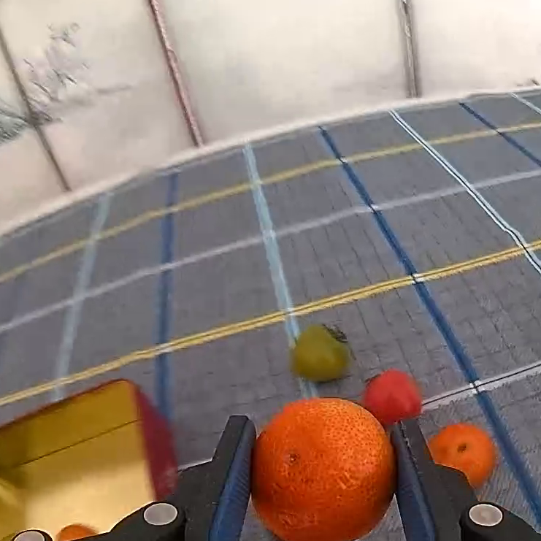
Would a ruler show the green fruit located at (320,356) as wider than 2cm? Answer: Yes.
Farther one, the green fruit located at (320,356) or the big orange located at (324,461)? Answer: The green fruit.
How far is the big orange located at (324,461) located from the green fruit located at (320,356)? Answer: 183mm.
